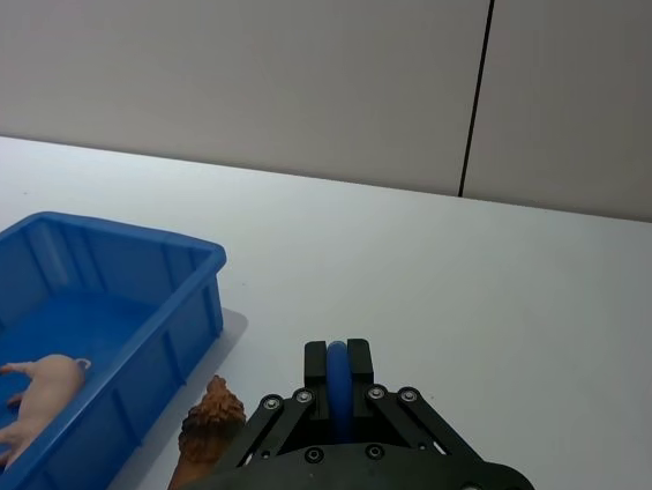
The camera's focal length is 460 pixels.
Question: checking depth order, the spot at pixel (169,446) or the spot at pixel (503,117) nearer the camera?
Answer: the spot at pixel (169,446)

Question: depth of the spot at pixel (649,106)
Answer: 43.0cm

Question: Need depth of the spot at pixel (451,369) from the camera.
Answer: 32.4cm

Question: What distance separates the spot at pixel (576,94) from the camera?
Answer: 44.3cm

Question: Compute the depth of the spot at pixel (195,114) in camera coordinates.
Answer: 58.7cm

